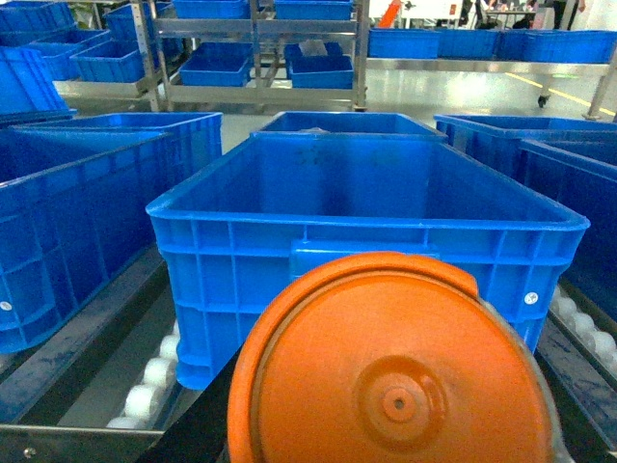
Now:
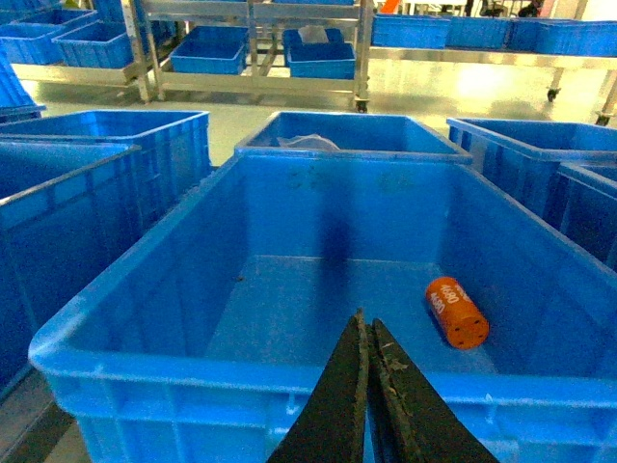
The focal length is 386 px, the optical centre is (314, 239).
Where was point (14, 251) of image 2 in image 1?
[90, 198]
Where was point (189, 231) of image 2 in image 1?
[223, 179]
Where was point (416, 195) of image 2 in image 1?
[402, 168]
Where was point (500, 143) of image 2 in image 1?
[475, 129]
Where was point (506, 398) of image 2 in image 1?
[432, 225]
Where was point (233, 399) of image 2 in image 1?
[270, 237]
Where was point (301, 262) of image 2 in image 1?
hidden
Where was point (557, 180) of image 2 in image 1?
[520, 154]
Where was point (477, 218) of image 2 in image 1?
[448, 179]
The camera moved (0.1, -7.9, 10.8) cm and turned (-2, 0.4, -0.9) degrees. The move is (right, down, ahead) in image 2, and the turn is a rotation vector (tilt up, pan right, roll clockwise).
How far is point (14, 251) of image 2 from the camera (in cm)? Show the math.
Match in image 1: (90, 198)
Lens distortion: small
Without the rotation = (90, 198) rotated by (2, -0.4, 0.9) degrees = (86, 181)
Disparity in x = 86 − 14 = 72 px
Pixels from centre = 86 − 314 = -228 px
Depth = (focal length × move right − pixels from centre × move ahead) ÷ disparity = (386 × 0.1 − (-228) × 10.8) ÷ 72 = (38.6 − (-2462.4)) ÷ 72 = 2501 ÷ 72 = 34.7 cm
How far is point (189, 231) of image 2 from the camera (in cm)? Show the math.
Match in image 1: (223, 179)
Lens distortion: small
Without the rotation = (223, 179) rotated by (2, -0.4, 0.9) degrees = (221, 164)
Disparity in y = 164 − 231 = -67 px
Pixels from centre = 164 − 239 = -75 px
Depth = (focal length × move down − pixels from centre × move ahead) ÷ disparity = (386 × (-7.9) − (-75) × 10.8) ÷ (-67) = (-3049.4 − (-810)) ÷ (-67) = -2239.4 ÷ (-67) = 33.4 cm
